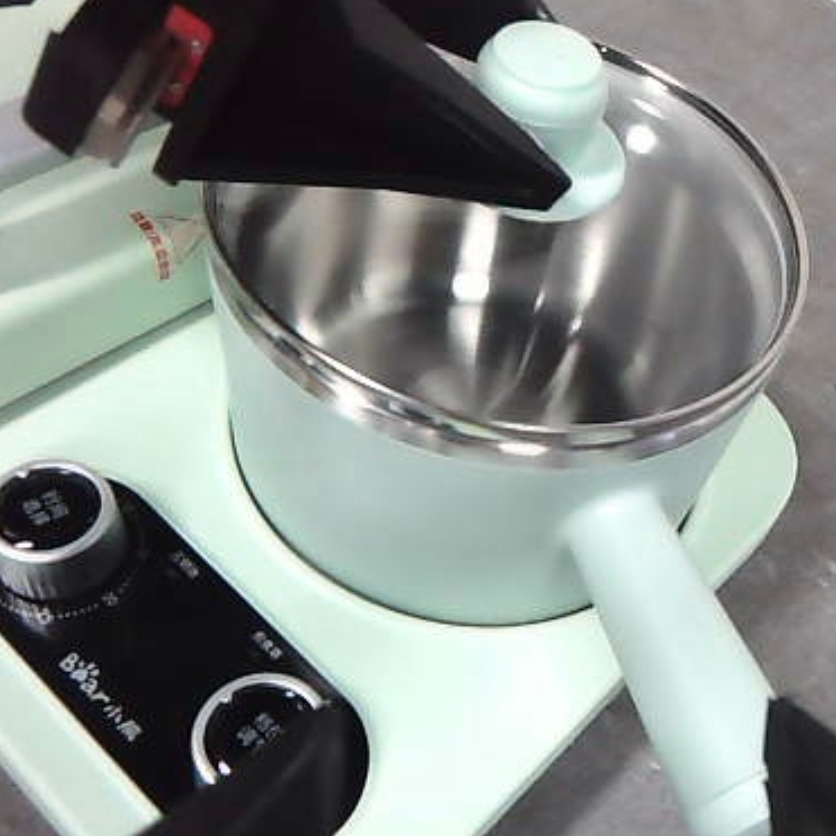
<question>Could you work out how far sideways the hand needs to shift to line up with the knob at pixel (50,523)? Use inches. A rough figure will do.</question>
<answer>Best guess: 5 in left.</answer>
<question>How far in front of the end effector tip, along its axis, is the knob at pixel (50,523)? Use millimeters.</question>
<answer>138 mm along the approach axis.</answer>
